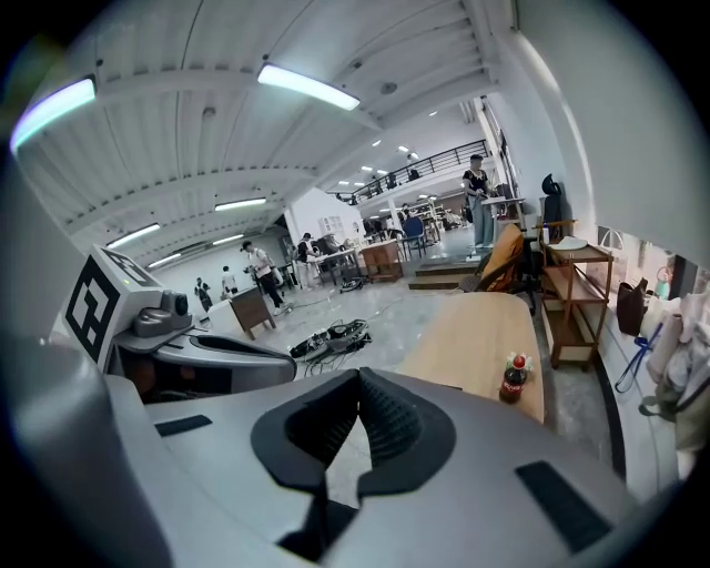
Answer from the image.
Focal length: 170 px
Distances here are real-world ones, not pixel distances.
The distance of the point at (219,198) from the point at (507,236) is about 16.4 ft.
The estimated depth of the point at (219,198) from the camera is 9.7 ft.
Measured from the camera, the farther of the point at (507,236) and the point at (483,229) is the point at (483,229).
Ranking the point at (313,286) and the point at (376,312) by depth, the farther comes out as the point at (313,286).
